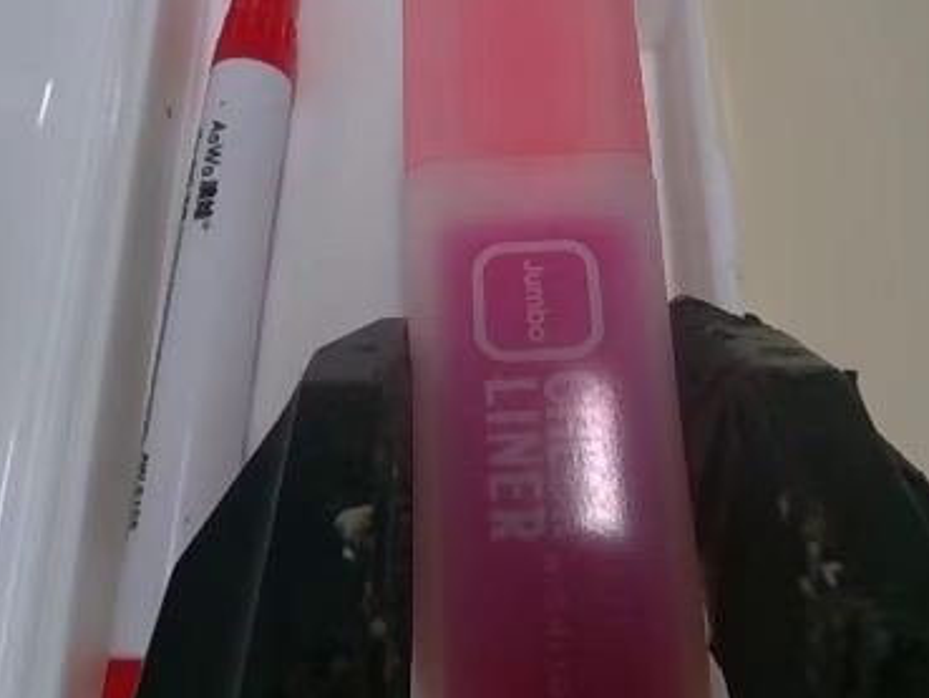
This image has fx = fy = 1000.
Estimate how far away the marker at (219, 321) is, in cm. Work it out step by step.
Real size ≈ 1.3 cm
Endpoints: (168, 313), (258, 327)
Size in pixels = √((258 - 168)² + (327 - 313)²) = 91 px
Depth = focal length × real size / size in pixels = 1000 × 1.3 / 91 = 14.3 cm
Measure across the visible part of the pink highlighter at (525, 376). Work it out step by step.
Real size ≈ 2.4 cm
Endpoints: (413, 378), (673, 374)
Size in pixels = √((673 - 413)² + (378 - 374)²) = 260 px
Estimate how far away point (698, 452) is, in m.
0.089
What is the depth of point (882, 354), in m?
0.133
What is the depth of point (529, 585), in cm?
8.2
